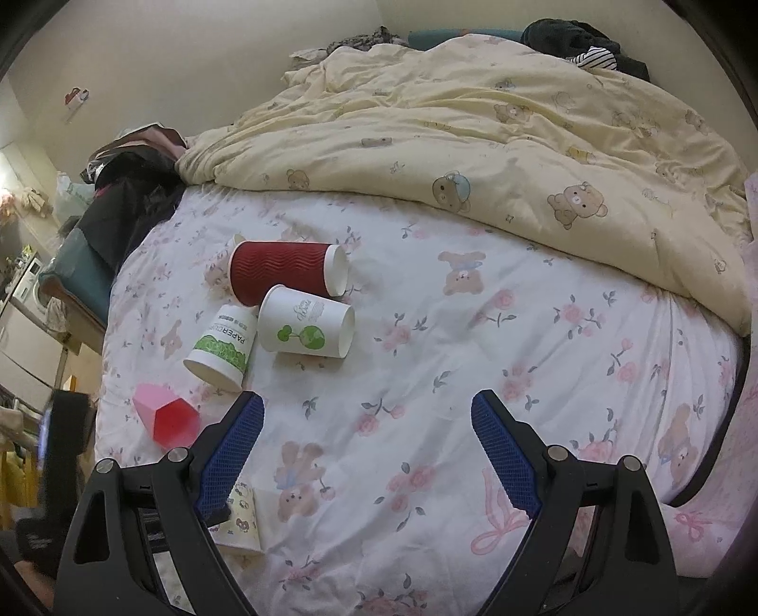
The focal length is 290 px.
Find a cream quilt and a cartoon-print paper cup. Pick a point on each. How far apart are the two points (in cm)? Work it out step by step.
Cream quilt: at (403, 129), depth: about 42.2 cm
Cartoon-print paper cup: at (296, 321), depth: about 26.6 cm
Difference across the image: about 34.7 cm
Depth difference = 42.2 - 26.6 = 15.6 cm
Distance = sqrt(difference across the image^2 + depth difference^2) = sqrt(34.7^2 + 15.6^2) = 38.0 cm
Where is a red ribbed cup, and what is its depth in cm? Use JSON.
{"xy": [259, 266], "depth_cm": 31.6}
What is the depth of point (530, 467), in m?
0.065
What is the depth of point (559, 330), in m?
0.223
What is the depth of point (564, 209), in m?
0.246
